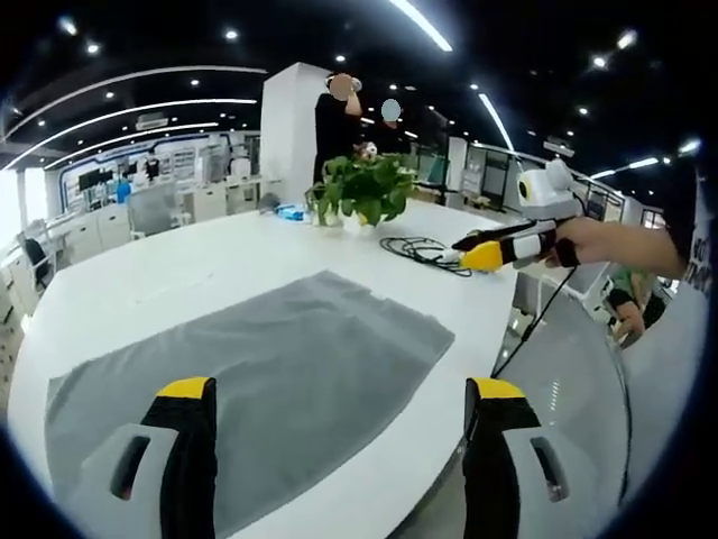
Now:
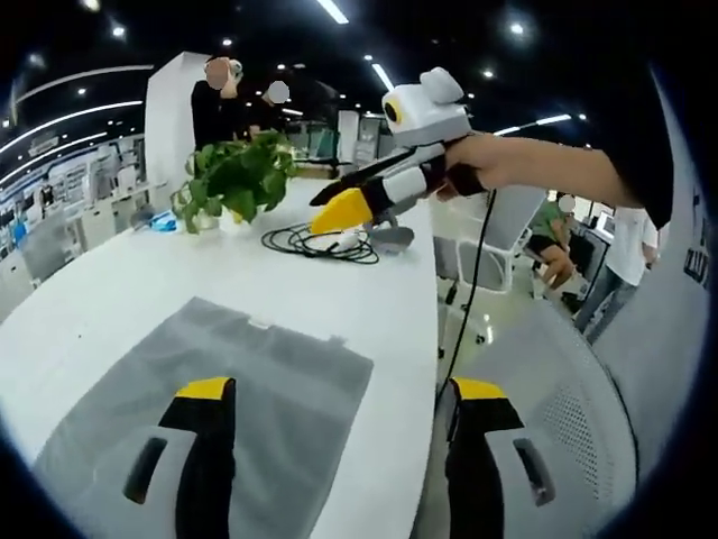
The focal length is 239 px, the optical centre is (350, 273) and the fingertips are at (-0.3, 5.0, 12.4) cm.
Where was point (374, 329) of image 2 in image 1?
[460, 317]
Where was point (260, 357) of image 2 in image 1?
[376, 315]
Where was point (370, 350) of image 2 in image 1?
[454, 328]
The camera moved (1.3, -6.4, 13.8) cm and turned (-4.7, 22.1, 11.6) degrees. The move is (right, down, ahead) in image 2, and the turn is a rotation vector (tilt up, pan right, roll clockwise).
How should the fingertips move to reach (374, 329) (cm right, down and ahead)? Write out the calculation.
Match in image 1: (460, 317)
Lens distortion: small
Corrected for the turn = (460, 317) rotated by (4.7, -22.1, -11.6) degrees = (365, 282)
Parallax in y = 282 - 329 = -47 px
Pixels from centre = 282 - 273 = 9 px
Depth = (focal length · move down - pixels from centre · move ahead) / parallax = (239 · (-6.4) - 9 · 13.8) / (-47) = (-1529.6 - 124.2) / (-47) = -1653.8 / (-47) = 35.2 cm
Right of the camera ≈ 3.6 cm
Down from the camera ≈ 8.4 cm
Offset = (right, down, depth) - fingertips = (3.6, 8.4, 35.2) - (-0.3, 5.0, 12.4) = (3.9, 3.4, 22.8) cm
Would the fingertips close on that exact spot? no
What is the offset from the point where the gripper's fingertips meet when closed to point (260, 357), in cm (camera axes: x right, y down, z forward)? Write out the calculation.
Match in image 1: (376, 315)
Lens distortion: too large to triangulate
Estimated depth ≈ 28.7 cm
Right of the camera ≈ -11.9 cm
Down from the camera ≈ 11.1 cm
Offset = (right, down, depth) - fingertips = (-11.9, 11.1, 28.7) - (-0.3, 5.0, 12.4) = (-11.6, 6.1, 16.3) cm
Would the fingertips close on that exact spot? no
